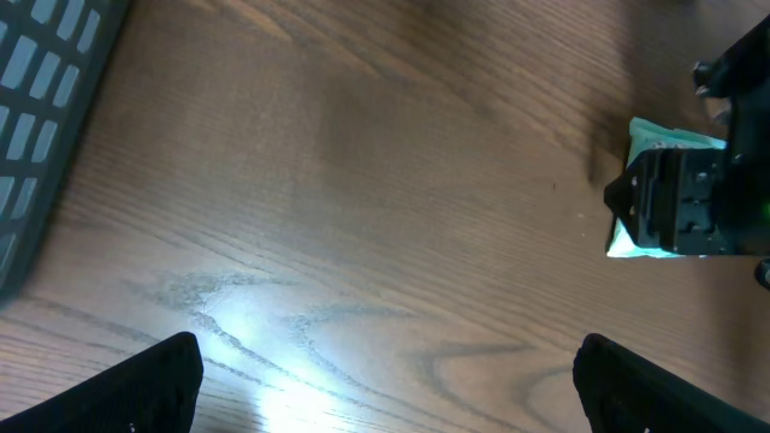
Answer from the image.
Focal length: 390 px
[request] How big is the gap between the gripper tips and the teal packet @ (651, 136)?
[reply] around 0.365 metres
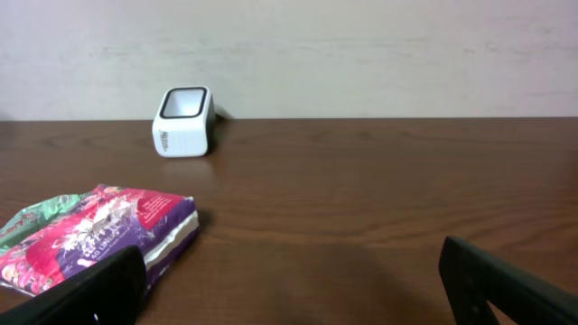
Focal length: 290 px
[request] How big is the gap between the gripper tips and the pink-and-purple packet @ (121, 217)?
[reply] around 0.240 metres
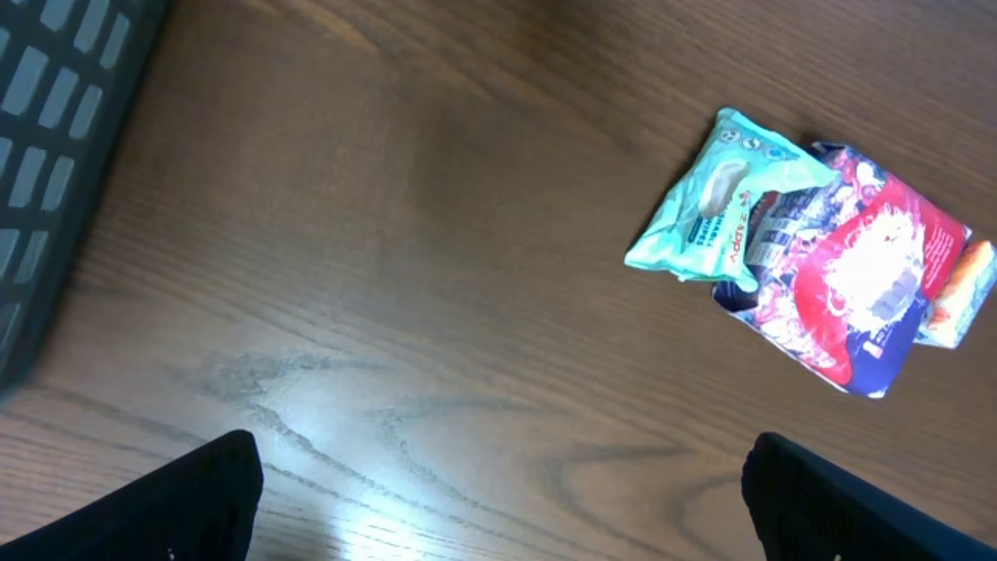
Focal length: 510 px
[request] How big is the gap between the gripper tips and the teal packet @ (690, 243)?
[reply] around 0.256 metres
